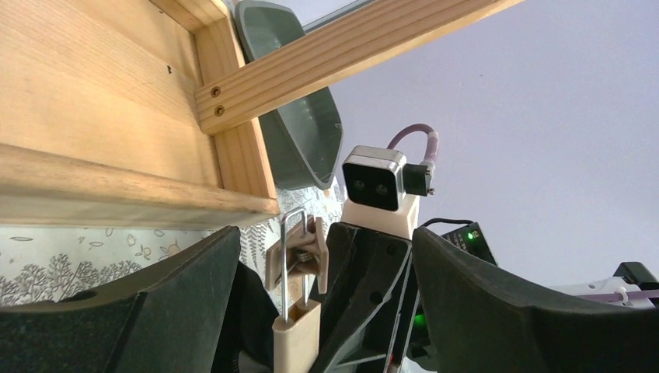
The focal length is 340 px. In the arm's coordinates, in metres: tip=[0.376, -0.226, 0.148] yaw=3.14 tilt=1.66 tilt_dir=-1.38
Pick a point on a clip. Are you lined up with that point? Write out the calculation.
Clip: pixel (304, 253)
Going straight down, the gripper lands at: (293, 243)
Error right in the image ≈ 0.007 m
Error up in the image ≈ -0.001 m
Image right, in the arm's axes = (cos(yaw), sin(yaw)) = (cos(3.14), sin(3.14)) = (-1.000, 0.002)
Image up, in the arm's axes = (-sin(yaw), cos(yaw)) = (-0.002, -1.000)
Move = error right × image right + error up × image up = 0.007 × (-1.000, 0.002) + (-0.001) × (-0.002, -1.000) = (-0.007, 0.001) m
Target = tip + move = (0.376, -0.226) + (-0.007, 0.001) = (0.369, -0.225) m
Distance to move = √((-0.007)² + 0.001²) = 0.007 m
Lined up (within 0.02 m)? 0.007 < 0.02, so yes
